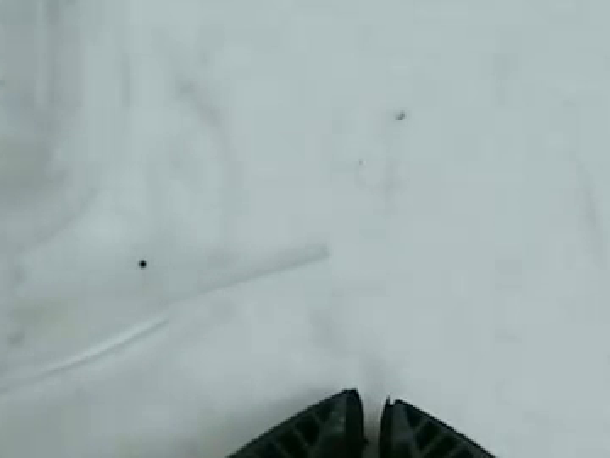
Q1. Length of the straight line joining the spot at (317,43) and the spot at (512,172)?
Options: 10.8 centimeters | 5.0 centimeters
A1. 5.0 centimeters

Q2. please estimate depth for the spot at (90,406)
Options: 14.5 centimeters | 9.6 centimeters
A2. 14.5 centimeters

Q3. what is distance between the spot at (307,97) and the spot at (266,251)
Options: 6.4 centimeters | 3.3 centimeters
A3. 3.3 centimeters

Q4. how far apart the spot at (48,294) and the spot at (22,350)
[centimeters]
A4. 1.1 centimeters

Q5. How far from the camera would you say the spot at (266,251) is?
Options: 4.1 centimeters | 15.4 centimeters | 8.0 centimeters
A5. 15.4 centimeters

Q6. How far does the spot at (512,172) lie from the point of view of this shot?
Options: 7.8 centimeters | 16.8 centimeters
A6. 16.8 centimeters

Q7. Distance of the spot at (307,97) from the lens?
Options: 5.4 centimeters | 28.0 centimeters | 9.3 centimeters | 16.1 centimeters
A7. 16.1 centimeters

